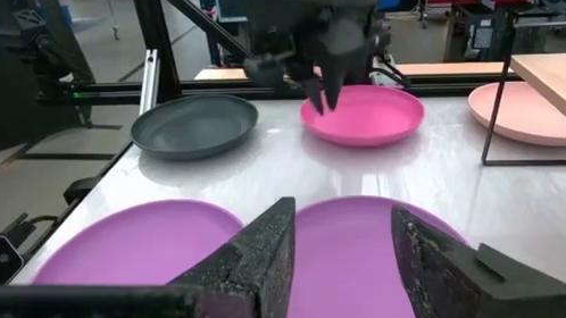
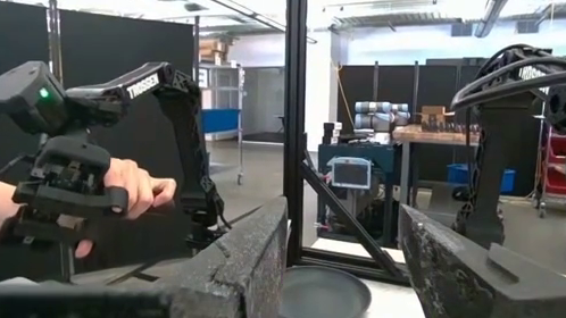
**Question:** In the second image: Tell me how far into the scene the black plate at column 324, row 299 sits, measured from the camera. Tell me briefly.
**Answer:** About 0.66 metres.

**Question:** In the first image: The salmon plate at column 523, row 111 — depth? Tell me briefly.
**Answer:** It's about 0.56 metres away.

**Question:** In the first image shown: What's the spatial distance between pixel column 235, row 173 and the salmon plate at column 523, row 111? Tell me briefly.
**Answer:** Best guess: 0.46 metres.

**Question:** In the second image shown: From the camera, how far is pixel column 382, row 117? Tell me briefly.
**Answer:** Around 2.81 metres.

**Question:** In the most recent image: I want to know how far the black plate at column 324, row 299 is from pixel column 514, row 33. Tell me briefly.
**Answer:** My estimate is 4.87 metres.

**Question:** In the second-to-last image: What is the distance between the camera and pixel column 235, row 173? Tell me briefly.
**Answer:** The depth is 0.50 metres.

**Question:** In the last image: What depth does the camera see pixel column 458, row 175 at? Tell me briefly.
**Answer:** 3.52 metres, roughly.

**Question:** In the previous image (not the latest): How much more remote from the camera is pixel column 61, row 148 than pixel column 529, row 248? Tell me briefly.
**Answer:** By about 2.04 metres.

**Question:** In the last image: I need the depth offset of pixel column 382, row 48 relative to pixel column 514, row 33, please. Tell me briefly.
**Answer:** Pixel column 382, row 48 sits 0.70 metres further back.

